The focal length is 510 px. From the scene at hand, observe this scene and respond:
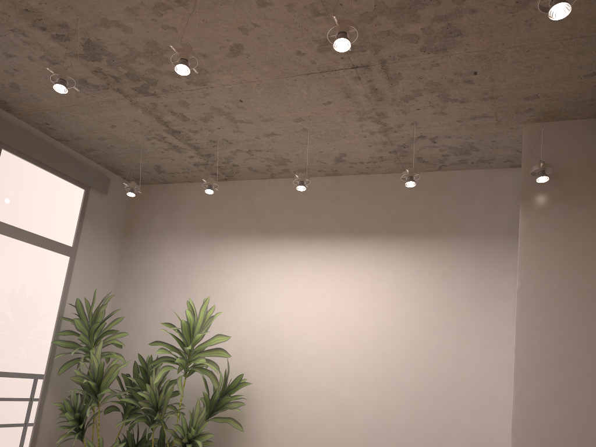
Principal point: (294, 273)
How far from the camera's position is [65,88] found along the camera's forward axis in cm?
284

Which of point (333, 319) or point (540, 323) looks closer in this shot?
point (540, 323)

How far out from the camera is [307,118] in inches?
149

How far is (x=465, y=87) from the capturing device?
124 inches

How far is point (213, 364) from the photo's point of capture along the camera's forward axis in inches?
168

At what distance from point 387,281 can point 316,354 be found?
0.87 meters

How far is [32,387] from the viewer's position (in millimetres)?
4612

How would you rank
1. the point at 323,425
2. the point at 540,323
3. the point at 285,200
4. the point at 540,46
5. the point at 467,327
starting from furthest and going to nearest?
the point at 285,200 > the point at 323,425 > the point at 467,327 > the point at 540,323 > the point at 540,46

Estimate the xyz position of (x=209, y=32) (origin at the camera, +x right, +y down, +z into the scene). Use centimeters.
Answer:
(-49, -138, 295)

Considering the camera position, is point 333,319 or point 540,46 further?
point 333,319

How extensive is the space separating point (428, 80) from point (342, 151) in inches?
47.3

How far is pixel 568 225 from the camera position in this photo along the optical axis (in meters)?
3.22

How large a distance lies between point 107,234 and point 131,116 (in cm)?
167

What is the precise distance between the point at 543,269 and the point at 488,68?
126 centimetres

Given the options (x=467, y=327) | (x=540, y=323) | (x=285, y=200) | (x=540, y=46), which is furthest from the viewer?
(x=285, y=200)

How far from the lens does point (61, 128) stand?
4.49 meters

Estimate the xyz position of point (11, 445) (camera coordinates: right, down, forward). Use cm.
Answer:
(-245, 149, 444)

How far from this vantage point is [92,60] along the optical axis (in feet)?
11.1

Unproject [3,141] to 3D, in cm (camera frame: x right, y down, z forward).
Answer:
(-240, -109, 424)

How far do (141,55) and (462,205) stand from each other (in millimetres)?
2680

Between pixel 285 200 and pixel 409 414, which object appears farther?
pixel 285 200

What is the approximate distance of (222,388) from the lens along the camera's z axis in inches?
170

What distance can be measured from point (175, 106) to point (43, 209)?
1.73 meters
